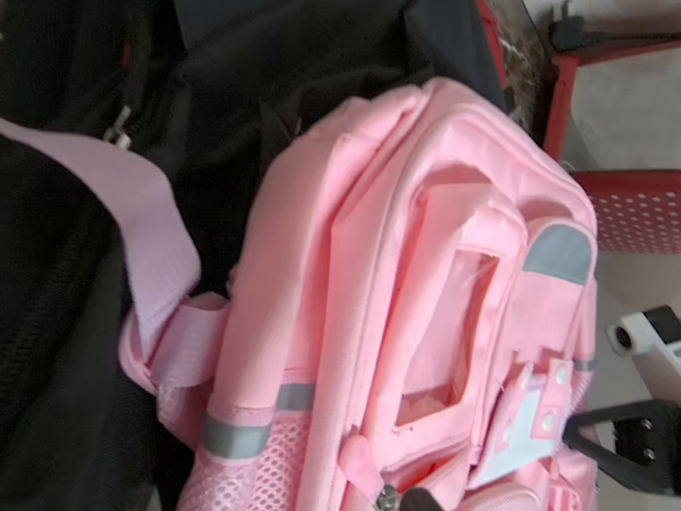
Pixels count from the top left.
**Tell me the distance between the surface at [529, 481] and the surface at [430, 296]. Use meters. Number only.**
0.240

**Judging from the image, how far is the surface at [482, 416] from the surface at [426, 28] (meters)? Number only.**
0.207

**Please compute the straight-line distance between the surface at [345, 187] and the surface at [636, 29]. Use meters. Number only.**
0.644

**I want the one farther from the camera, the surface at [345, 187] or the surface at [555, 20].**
surface at [555, 20]

